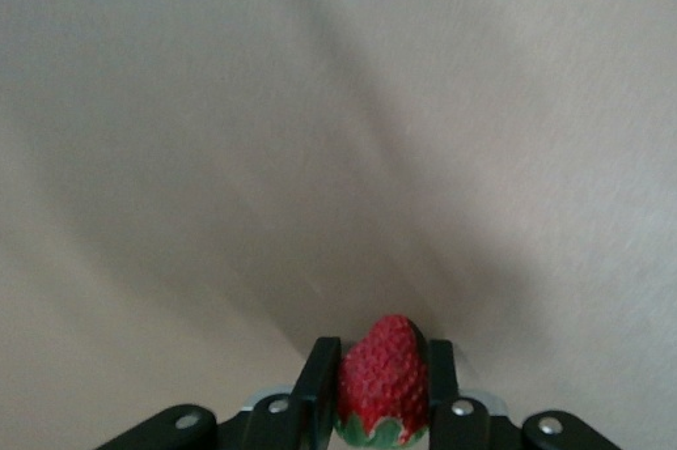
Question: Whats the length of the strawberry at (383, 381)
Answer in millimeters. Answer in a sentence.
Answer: In real life, the strawberry at (383, 381) is about 36 mm long.

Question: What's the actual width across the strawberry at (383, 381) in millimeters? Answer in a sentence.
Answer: The real-world width of the strawberry at (383, 381) is close to 25 mm.

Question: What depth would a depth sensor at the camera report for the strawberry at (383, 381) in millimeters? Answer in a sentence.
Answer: The camera sees the strawberry at (383, 381) at a depth of 132 mm.

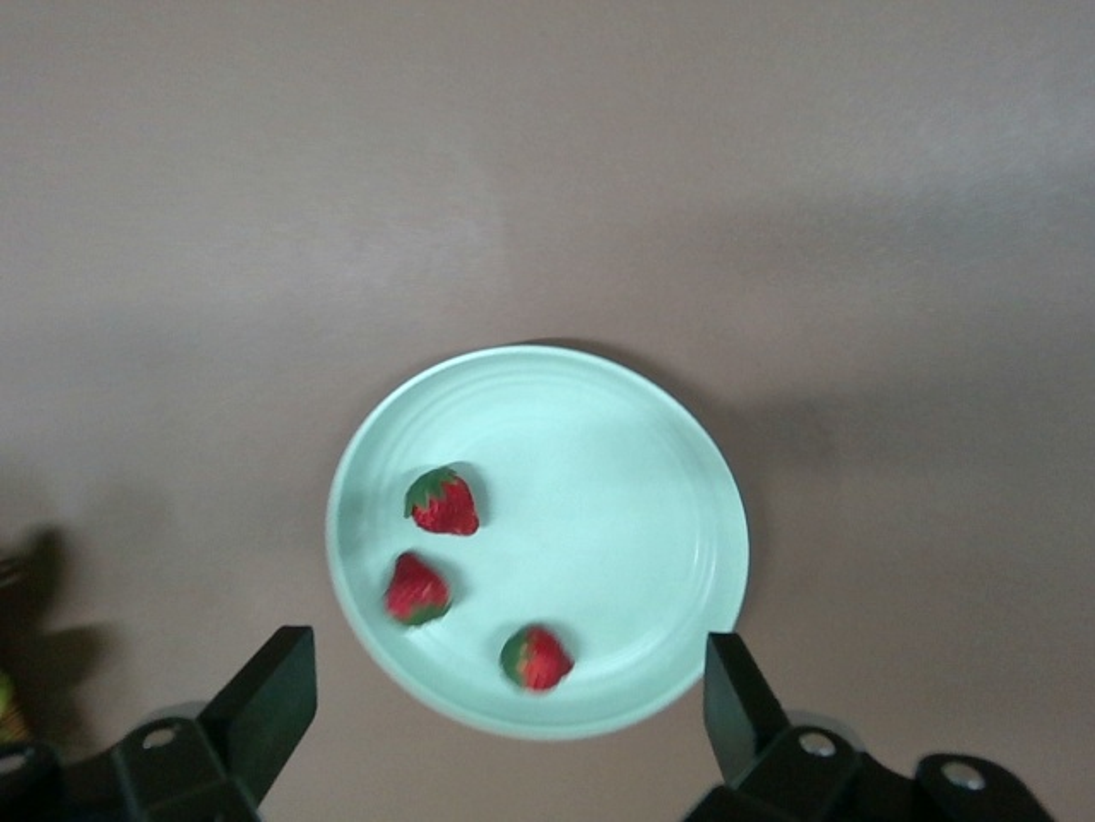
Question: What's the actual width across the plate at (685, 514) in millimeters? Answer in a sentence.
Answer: The real-world width of the plate at (685, 514) is close to 199 mm.

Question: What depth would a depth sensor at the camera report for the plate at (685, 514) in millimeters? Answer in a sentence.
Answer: The camera sees the plate at (685, 514) at a depth of 315 mm.

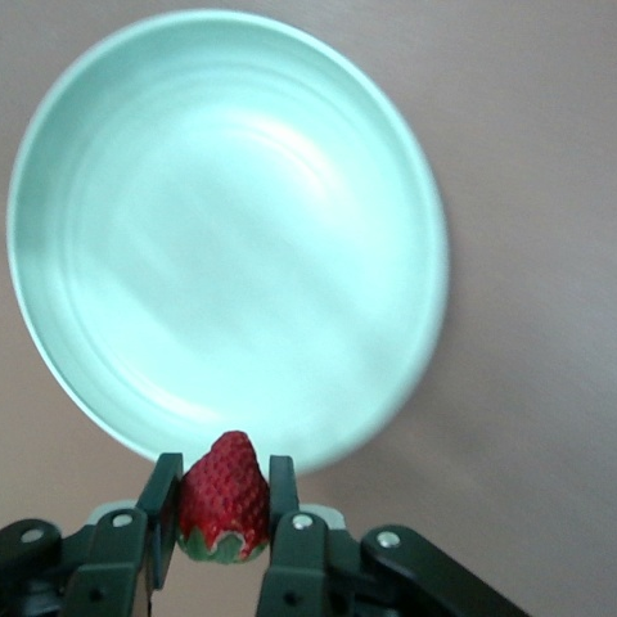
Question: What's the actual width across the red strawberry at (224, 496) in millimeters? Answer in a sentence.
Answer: The real-world width of the red strawberry at (224, 496) is close to 26 mm.

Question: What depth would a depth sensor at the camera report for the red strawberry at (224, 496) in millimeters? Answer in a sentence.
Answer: The camera sees the red strawberry at (224, 496) at a depth of 133 mm.

